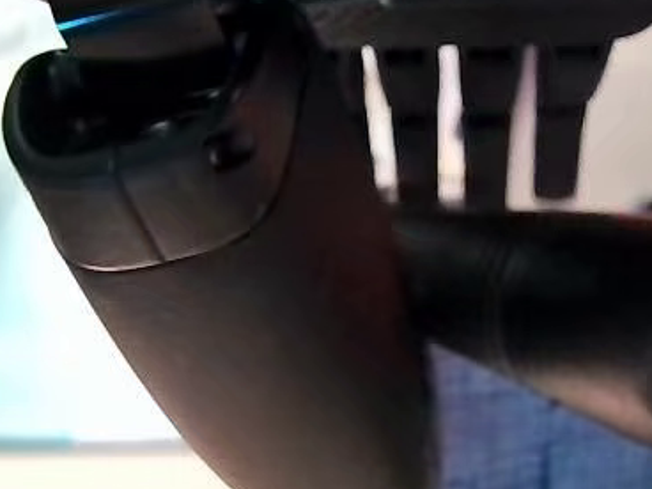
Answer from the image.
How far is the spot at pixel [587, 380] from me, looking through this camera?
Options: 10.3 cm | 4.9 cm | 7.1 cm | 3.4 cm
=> 7.1 cm
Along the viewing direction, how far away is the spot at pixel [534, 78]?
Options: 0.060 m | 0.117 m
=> 0.117 m
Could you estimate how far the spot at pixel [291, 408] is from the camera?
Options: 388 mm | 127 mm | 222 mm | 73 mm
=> 73 mm
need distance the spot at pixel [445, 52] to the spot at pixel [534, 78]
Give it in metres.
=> 0.023 m
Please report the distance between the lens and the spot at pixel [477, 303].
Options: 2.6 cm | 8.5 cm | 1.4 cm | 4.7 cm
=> 8.5 cm
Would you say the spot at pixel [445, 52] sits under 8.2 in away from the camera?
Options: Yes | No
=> Yes
